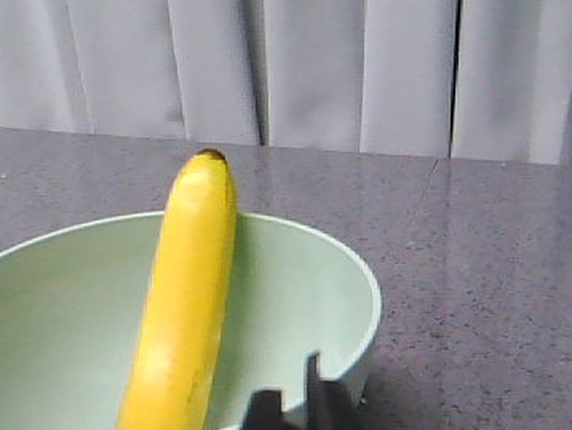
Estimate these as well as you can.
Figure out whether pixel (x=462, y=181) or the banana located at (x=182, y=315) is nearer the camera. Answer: The banana located at (x=182, y=315)
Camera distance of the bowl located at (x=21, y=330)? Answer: 39.5 cm
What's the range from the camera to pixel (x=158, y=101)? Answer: 85.3 cm
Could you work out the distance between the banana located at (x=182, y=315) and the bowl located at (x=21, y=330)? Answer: 8.6 cm
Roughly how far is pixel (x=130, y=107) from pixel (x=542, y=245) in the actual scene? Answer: 47.4 cm
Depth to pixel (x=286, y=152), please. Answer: 81.1 cm
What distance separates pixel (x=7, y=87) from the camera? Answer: 90.8 cm
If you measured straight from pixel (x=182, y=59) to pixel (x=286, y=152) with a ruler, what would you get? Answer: 14.4 cm
